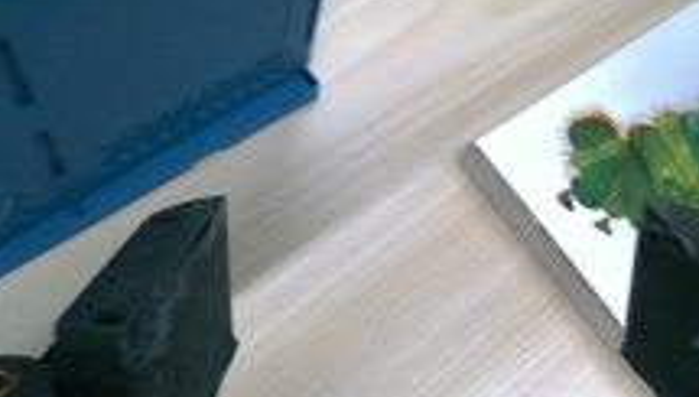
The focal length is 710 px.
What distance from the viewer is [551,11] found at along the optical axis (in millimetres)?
269

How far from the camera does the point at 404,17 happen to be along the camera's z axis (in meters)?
0.255

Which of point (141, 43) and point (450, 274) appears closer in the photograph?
point (141, 43)

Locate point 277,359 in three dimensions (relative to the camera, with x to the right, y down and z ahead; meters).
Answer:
(-0.020, 0.045, 0.199)

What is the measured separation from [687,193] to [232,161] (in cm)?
14.7

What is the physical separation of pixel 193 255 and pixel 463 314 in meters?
0.140

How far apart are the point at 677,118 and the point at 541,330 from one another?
0.292ft

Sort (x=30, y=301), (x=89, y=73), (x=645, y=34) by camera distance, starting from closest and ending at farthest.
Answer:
(x=89, y=73) < (x=30, y=301) < (x=645, y=34)

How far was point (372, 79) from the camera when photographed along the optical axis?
0.242 meters

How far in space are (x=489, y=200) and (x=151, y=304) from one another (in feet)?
0.552

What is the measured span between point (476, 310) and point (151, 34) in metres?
0.122

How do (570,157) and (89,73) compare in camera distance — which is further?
(570,157)

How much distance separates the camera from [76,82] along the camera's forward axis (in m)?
0.160

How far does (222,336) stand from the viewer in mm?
97

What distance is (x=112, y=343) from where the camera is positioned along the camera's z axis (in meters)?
0.069

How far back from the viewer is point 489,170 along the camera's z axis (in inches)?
8.72

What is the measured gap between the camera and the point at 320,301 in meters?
0.208

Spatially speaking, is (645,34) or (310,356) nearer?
(310,356)

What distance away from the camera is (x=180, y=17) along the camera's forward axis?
16.6cm

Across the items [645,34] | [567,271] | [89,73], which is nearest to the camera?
[89,73]

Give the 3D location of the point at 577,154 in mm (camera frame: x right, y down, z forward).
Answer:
(73, -14, 225)

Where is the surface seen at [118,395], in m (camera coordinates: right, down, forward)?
(-0.023, 0.020, 0.070)

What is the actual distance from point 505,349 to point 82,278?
0.408ft
